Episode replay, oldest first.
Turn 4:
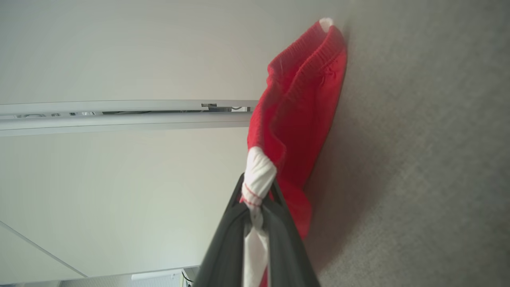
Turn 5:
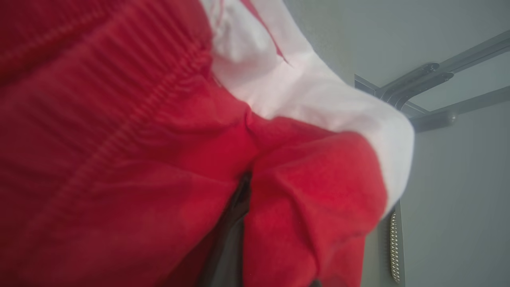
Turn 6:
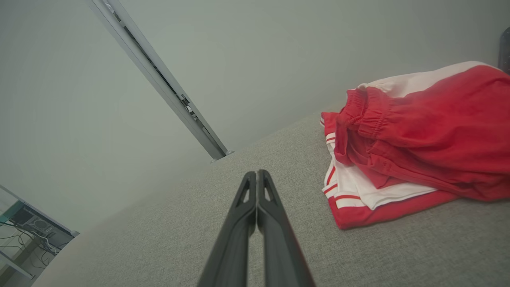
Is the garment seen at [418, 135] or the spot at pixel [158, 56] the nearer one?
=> The garment seen at [418, 135]
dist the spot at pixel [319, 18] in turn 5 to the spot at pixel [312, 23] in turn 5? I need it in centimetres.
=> 1.5cm
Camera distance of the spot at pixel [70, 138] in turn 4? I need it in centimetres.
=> 45.8cm
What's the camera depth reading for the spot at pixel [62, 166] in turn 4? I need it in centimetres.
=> 50.4cm
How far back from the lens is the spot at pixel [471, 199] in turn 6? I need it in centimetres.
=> 15.1cm
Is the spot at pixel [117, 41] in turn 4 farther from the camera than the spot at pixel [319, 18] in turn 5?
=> Yep
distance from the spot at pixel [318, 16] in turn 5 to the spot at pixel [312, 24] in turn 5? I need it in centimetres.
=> 1.7cm
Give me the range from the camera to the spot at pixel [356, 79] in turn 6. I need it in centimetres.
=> 60.0cm
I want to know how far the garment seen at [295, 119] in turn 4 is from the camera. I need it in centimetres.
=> 17.6cm
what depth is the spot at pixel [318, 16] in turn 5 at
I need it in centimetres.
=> 17.2cm
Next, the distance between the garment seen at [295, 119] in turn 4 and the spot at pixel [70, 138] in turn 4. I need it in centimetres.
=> 55.6cm
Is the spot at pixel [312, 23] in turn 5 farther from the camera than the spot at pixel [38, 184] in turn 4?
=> Nope
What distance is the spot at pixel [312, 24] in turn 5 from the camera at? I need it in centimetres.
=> 16.4cm
